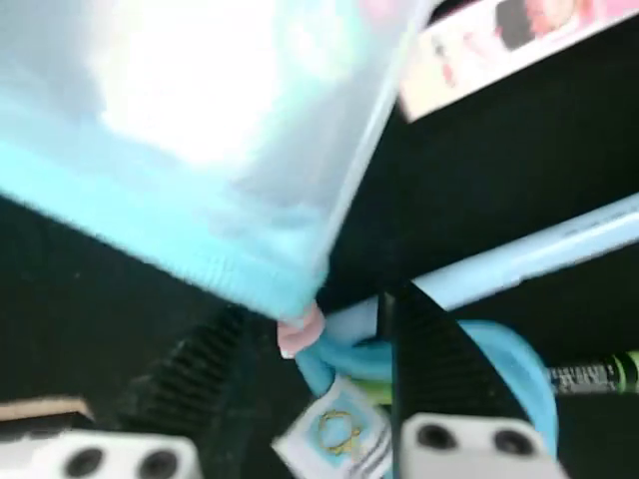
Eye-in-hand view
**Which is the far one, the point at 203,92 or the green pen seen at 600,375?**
green pen seen at 600,375

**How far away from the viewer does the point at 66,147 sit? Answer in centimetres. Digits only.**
13

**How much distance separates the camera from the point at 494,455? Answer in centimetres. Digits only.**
7

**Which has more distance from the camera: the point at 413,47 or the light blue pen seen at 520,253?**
light blue pen seen at 520,253

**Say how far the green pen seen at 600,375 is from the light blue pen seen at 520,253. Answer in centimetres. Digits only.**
5

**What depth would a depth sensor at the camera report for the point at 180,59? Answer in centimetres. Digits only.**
12

